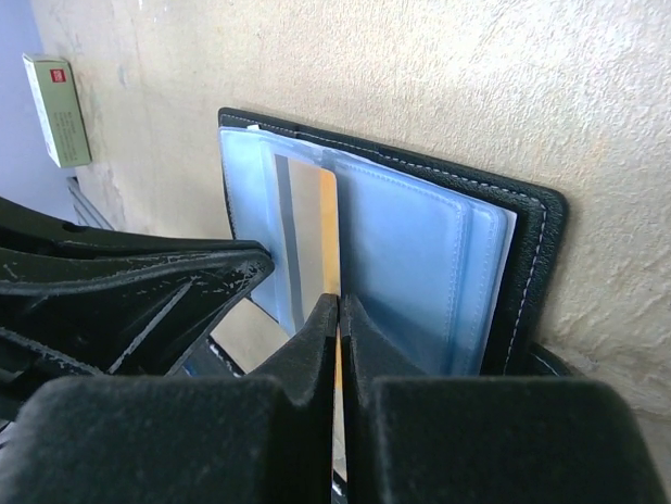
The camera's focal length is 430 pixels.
Does the spot at (520,343) appear closer to the camera than the spot at (616,80) in this picture?

No.

checking depth order, the spot at (565,237) or the spot at (399,190) nearer the camera? Answer in a sentence.

Measured from the camera, the closer of the spot at (565,237) and the spot at (399,190) is the spot at (565,237).

Looking at this photo, is the spot at (493,368) farther from the camera than the spot at (263,282)?

No.

Distance, the spot at (565,237) to the spot at (520,343)? Answer in a sentence.

Measured point to point, the spot at (565,237) and the spot at (520,343) are 3.0 centimetres apart.

So how far away from us is the spot at (531,335) in this picture? Answer in a sentence.

The z-distance from the camera to the spot at (531,335) is 10.7 centimetres.

Please give distance of the spot at (263,282) from the spot at (531,335). Answer in a sentence.

The distance from the spot at (263,282) to the spot at (531,335) is 13.6 centimetres.

